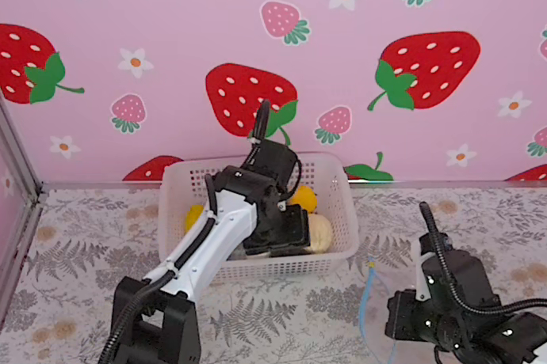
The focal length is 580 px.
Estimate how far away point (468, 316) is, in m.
0.641
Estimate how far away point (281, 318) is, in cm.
103.7
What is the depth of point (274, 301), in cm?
105.7
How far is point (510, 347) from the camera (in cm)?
59.1
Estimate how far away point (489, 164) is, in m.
1.248
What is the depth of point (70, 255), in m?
1.127
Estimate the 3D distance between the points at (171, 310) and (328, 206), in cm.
58.8
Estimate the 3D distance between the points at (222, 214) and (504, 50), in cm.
65.5
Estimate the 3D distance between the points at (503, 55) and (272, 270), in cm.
57.7
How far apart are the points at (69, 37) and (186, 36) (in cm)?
20.6
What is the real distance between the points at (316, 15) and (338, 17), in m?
0.039
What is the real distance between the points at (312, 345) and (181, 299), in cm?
42.1
